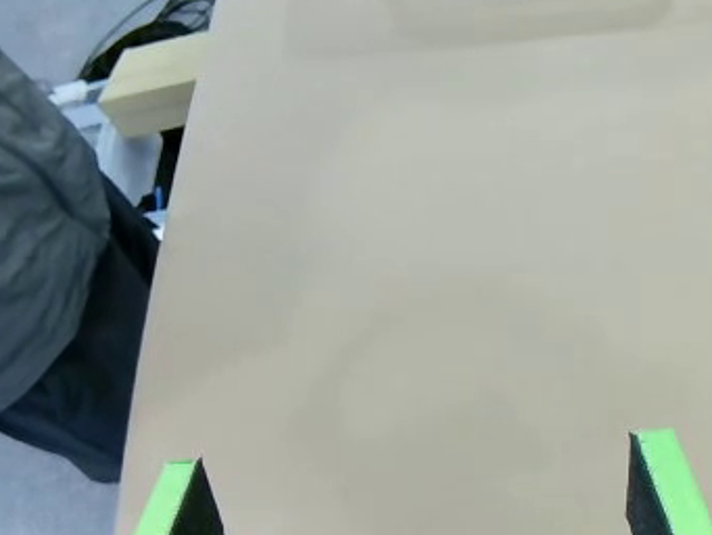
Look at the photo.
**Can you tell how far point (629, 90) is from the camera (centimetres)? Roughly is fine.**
Close to 54 centimetres.

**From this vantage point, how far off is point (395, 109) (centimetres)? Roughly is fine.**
Somewhere near 58 centimetres.

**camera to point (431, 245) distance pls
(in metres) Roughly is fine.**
0.52 metres from the camera.

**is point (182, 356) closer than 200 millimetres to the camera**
no

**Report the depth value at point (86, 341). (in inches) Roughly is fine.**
The camera is 28 inches from point (86, 341).

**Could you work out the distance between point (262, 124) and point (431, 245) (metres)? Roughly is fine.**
0.19 metres or so.

